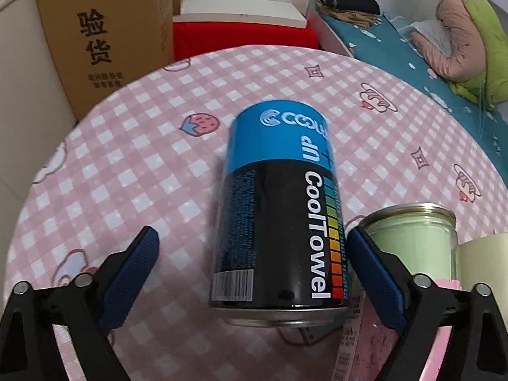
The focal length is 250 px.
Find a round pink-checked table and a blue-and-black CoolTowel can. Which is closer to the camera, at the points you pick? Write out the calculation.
Round pink-checked table: at (171, 149), depth ≈ 18.5 cm
Blue-and-black CoolTowel can: at (277, 207), depth ≈ 10.0 cm
Compare the depths: 10.0 < 18.5
Closer: blue-and-black CoolTowel can
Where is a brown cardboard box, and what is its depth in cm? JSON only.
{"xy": [102, 31], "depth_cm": 64.1}
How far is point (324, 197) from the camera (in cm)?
10.6
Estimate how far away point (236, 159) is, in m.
0.124
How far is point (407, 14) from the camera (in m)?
1.348
